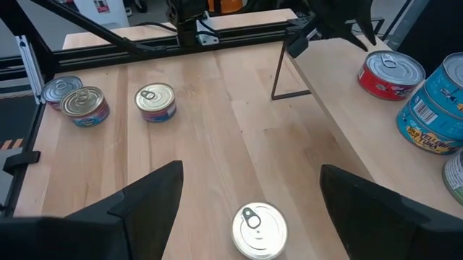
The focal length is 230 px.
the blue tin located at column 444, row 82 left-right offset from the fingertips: Right by 22.2 cm
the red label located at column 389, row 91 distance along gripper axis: 24.6 cm
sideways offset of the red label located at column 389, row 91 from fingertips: Right by 22.1 cm
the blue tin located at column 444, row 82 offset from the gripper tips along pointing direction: 16.1 cm
